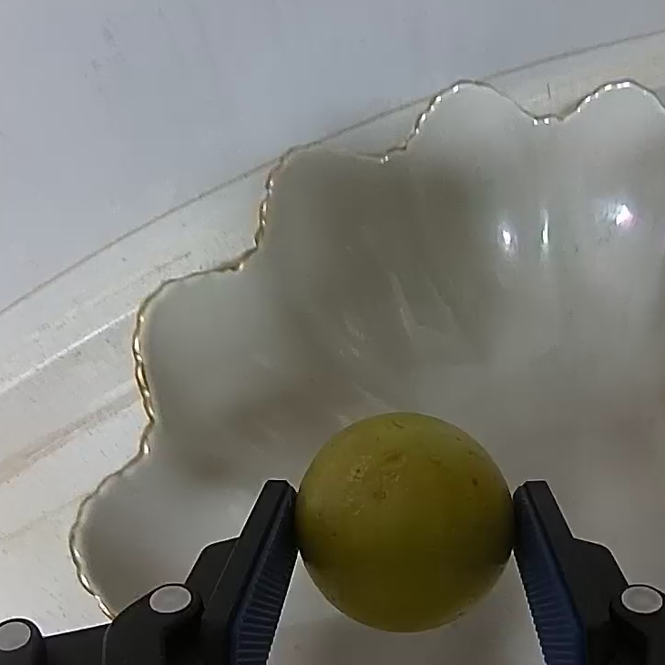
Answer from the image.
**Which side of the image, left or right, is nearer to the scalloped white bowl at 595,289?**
right

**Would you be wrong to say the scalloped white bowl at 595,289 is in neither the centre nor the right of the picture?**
yes

